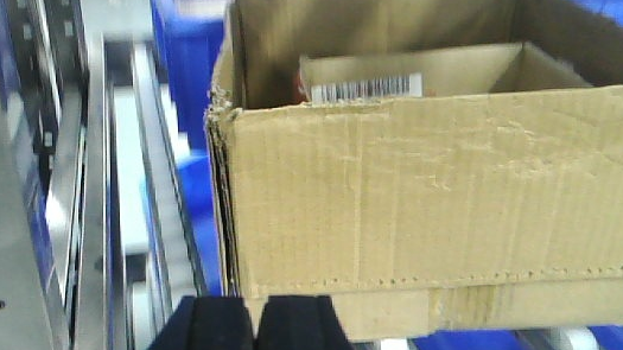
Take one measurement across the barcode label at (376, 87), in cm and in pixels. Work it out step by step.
Real span ~ 10.0 cm
Opposite edges: (311, 92), (422, 84)
Span in pixels = sqrt((422 - 311)**2 + (92 - 84)**2) = 111 px
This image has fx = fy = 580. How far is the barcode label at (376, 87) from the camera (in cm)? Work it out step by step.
Depth = focal length * real span / span in pixels = 580 * 10.0 / 111 = 52.3 cm
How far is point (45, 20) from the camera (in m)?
0.74
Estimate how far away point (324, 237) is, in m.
0.36
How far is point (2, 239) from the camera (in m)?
0.26
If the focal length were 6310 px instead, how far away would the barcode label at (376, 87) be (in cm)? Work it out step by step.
Depth = focal length * real span / span in pixels = 6310 * 10.0 / 111 = 568.5 cm
